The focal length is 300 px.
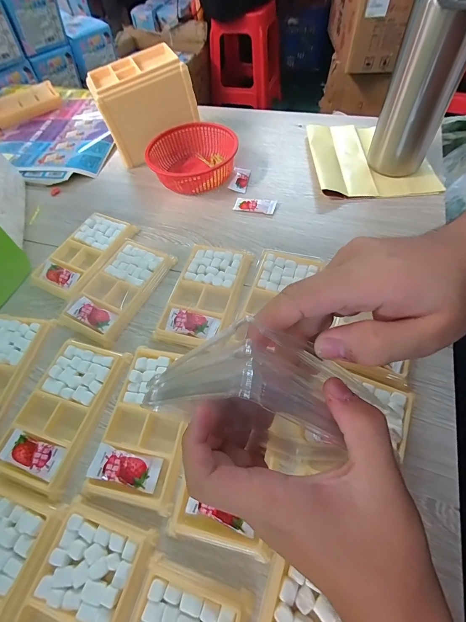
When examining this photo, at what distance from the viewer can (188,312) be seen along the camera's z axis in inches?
12.87

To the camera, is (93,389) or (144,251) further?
(144,251)

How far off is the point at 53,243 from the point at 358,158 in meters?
0.46

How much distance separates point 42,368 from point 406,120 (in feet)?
1.70

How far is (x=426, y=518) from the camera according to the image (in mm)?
228

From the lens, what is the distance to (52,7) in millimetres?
804

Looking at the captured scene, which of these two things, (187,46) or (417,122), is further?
(187,46)

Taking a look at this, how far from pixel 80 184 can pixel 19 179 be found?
0.09m

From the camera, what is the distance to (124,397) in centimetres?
28.8

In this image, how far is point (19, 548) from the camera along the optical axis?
23.2cm

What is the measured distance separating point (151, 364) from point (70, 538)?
147 mm

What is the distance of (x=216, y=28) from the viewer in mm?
1573

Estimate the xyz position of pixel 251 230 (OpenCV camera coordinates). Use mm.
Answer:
(24, -106, 398)

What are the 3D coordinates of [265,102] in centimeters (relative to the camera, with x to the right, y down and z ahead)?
(19.3, -123.5, 178.8)

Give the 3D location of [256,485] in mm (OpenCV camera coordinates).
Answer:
(12, 87, 151)

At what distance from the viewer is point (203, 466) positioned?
158 mm

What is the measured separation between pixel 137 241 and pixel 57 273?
4.15 inches

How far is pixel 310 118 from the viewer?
0.54 m

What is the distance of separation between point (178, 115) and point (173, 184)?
0.12 metres

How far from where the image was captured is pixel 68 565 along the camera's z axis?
224 mm

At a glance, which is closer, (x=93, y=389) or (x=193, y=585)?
(x=193, y=585)

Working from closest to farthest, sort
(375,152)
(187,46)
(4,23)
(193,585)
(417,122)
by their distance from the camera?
1. (193,585)
2. (417,122)
3. (375,152)
4. (4,23)
5. (187,46)

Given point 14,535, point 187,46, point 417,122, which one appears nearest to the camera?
point 14,535
